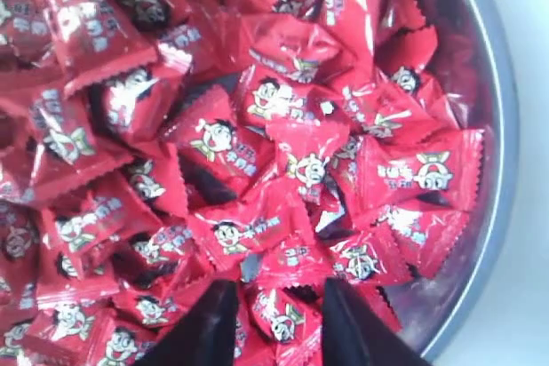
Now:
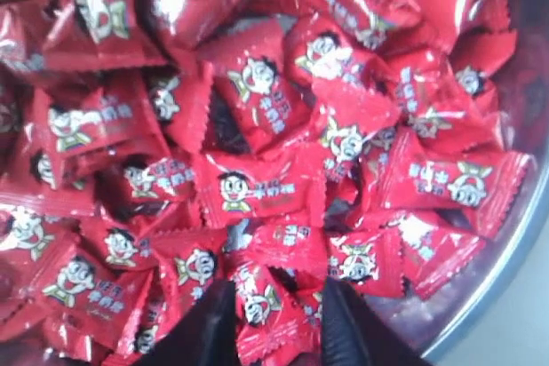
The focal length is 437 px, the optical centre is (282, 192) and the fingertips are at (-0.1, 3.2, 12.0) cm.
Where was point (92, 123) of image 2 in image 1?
[91, 223]
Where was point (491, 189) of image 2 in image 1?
[455, 169]
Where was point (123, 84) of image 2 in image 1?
[107, 182]
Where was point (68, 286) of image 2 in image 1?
[116, 355]
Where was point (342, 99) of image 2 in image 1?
[294, 135]
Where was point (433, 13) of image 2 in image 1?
[347, 41]
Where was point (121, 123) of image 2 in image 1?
[114, 214]
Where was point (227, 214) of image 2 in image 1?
[230, 256]
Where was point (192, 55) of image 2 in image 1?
[154, 143]
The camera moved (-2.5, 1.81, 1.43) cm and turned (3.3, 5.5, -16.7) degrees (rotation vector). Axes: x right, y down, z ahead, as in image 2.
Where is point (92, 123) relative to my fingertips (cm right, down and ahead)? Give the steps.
Same point in image 1: (91, 223)
Lens distortion: small
Corrected for the turn = (91, 223) rotated by (-3.3, -5.5, 16.7) degrees = (34, 185)
Shift in y = 185 - 123 = 62 px
Pixels from centre = 185 - 192 = -7 px
Depth = (focal length × move down - pixels from centre × move ahead) / shift = (437 × 1.81 - (-7) × 1.43) / 62 = (790.97 - (-10.01)) / 62 = 800.98 / 62 = 12.9 cm
Right of the camera = (x - centre x) × depth / focal length = (92 - 282) × 12.9 / 437 = -5.6 cm
Down from the camera = (y - centre y) × depth / focal length = (123 - 192) × 12.9 / 437 = -2.0 cm
From the fingertips = (right, down, depth) - fingertips = (-5.6, -2.0, 12.9) - (-0.1, 3.2, 12.0) = (-5.5, -5.2, 0.9) cm
Between the fingers? no
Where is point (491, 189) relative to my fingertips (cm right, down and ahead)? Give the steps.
Same point in image 1: (455, 169)
Lens distortion: small
Corrected for the turn = (455, 169) rotated by (-3.3, -5.5, 16.7) degrees = (405, 237)
Shift in x = 405 - 491 = -86 px
Pixels from centre = 405 - 282 = 123 px
Depth = (focal length × move right - pixels from centre × move ahead) / shift = (437 × (-2.5) - 123 × 1.43) / (-86) = (-1092.5 - 175.89) / (-86) = -1268.39 / (-86) = 14.7 cm
Right of the camera = (x - centre x) × depth / focal length = (491 - 282) × 14.7 / 437 = 7.0 cm
Down from the camera = (y - centre y) × depth / focal length = (189 - 192) × 14.7 / 437 = -0.1 cm
From the fingertips = (right, down, depth) - fingertips = (7.0, -0.1, 14.7) - (-0.1, 3.2, 12.0) = (7.1, -3.3, 2.7) cm
Between the fingers? no
